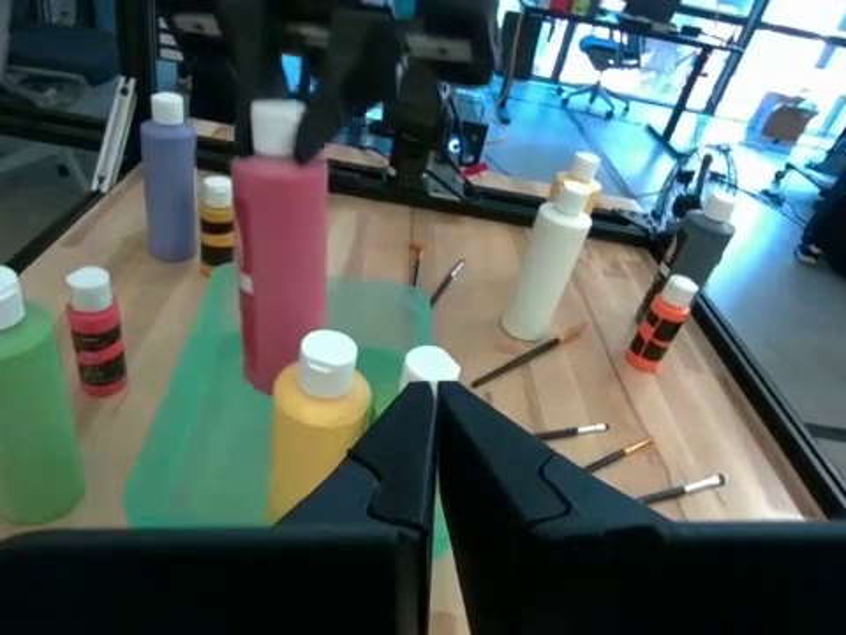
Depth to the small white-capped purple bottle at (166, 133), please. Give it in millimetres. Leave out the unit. 522
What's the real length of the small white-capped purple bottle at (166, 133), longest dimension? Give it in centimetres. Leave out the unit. 16.6
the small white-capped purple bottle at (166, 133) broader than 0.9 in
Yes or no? Yes
